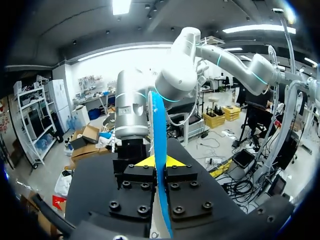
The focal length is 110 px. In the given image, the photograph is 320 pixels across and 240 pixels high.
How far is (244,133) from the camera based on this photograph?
1.602 m

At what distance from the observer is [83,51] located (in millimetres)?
2705

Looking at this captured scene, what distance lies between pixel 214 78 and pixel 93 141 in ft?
20.022

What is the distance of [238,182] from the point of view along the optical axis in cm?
75.4

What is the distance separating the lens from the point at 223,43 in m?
3.302

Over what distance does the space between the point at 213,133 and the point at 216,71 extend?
4789mm

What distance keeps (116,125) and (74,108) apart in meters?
4.543

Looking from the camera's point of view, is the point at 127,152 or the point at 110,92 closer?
the point at 127,152

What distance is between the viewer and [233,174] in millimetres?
805

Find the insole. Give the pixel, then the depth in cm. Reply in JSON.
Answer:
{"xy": [159, 124], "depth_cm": 8.9}

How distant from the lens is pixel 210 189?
30.8 cm

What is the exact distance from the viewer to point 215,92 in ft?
16.917

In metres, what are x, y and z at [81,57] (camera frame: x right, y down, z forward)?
(-3.272, -2.483, 2.903)

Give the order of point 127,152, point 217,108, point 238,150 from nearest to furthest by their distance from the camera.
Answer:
point 127,152
point 238,150
point 217,108

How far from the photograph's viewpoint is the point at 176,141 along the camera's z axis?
633 mm

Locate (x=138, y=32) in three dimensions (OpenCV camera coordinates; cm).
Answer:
(-92.3, -343.7, 320.5)

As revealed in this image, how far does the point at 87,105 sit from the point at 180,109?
4046 mm
